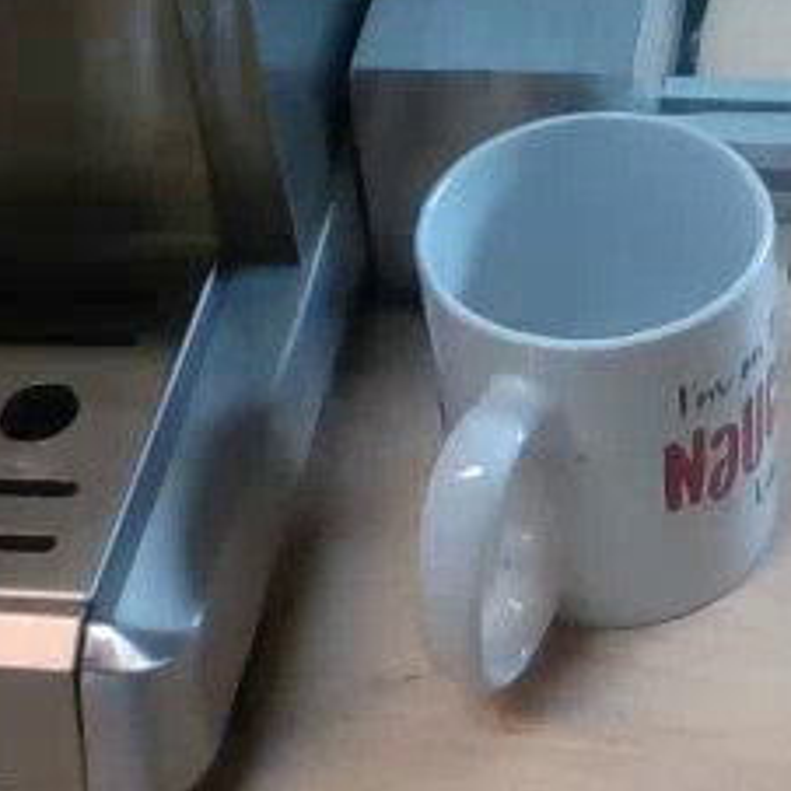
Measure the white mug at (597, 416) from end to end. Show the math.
Real size ≈ 12.0 cm
Opposite edges: (595, 113), (600, 624)
Size in pixels = sqrt((600 - 595)^2 + (624 - 113)^2) = 511 px
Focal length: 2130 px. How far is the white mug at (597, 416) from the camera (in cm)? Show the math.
Distance from the camera = focal length * real size / size in pixels = 2130 * 12.0 / 511 = 50.0 cm
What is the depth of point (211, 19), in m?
0.50
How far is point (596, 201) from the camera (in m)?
0.52
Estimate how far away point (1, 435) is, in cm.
49.3
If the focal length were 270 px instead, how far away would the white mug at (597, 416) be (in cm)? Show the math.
Distance from the camera = focal length * real size / size in pixels = 270 * 12.0 / 511 = 6.3 cm
